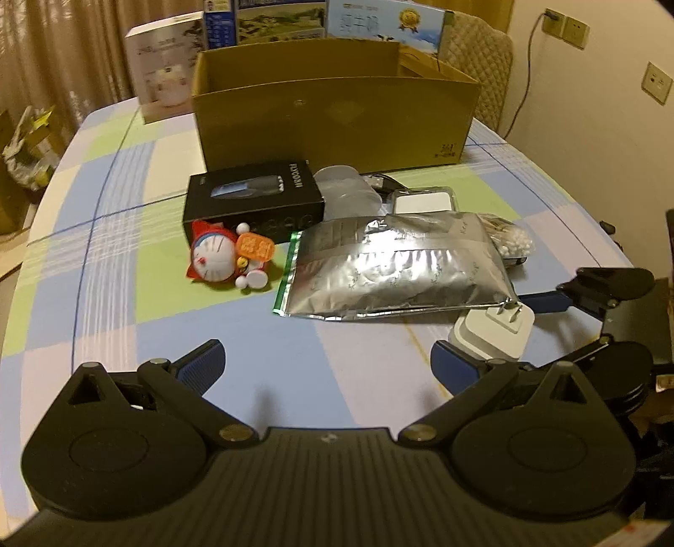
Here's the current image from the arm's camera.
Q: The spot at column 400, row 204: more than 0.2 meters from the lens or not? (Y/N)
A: Y.
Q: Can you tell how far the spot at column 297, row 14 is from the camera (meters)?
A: Estimated at 0.423 meters.
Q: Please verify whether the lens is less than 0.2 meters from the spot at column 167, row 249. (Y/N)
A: N.
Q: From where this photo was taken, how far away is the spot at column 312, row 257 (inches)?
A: Estimated at 10.0 inches.
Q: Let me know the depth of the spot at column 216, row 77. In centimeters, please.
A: About 38.1 centimeters from the camera.
